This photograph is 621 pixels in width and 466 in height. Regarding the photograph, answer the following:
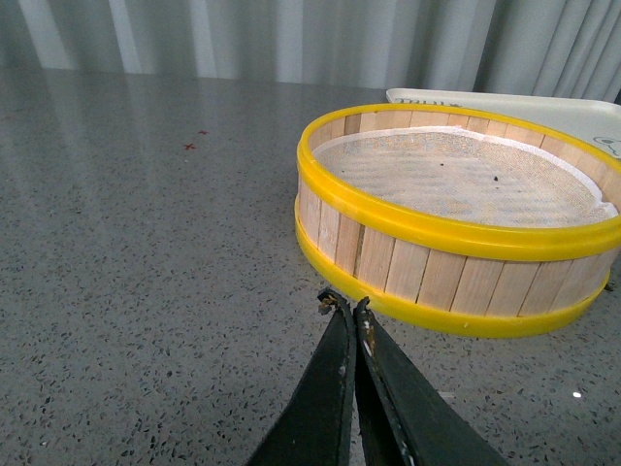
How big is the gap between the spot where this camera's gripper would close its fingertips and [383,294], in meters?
0.116

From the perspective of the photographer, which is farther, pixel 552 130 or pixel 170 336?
pixel 552 130

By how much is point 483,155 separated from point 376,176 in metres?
0.112

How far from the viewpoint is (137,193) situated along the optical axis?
1.071ft

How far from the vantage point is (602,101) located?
2.097 feet

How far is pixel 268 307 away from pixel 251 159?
21.7 centimetres

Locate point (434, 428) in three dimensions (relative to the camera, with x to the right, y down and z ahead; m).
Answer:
(0.020, 0.030, 0.061)

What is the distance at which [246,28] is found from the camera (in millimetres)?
681

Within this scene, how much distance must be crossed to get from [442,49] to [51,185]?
0.630 metres

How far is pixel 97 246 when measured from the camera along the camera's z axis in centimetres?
26.2

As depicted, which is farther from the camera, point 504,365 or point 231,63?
point 231,63

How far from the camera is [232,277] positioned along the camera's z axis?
0.241 m

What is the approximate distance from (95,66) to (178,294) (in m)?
0.691

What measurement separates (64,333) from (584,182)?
34.7 centimetres

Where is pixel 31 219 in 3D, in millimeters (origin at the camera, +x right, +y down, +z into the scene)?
(-208, -14, 286)

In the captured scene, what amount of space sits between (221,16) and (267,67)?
111 mm

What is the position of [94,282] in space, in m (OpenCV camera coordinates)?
(-0.130, 0.026, 0.231)

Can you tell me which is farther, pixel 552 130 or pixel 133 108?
pixel 133 108

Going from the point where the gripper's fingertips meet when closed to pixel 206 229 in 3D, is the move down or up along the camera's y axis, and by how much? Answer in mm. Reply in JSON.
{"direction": "up", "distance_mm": 28}

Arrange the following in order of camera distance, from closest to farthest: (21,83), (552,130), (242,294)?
(242,294) → (552,130) → (21,83)

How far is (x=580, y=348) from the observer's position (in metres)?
0.205

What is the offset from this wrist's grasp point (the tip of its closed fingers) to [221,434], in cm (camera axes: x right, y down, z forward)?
(-4.5, 5.9, 5.6)

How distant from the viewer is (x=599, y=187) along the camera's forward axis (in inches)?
10.43

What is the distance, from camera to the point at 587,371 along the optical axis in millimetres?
193

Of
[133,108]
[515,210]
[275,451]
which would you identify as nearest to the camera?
[275,451]

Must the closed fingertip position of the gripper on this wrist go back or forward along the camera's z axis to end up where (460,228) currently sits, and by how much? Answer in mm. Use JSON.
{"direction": "forward", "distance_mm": 76}

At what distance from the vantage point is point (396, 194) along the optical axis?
28.4 centimetres
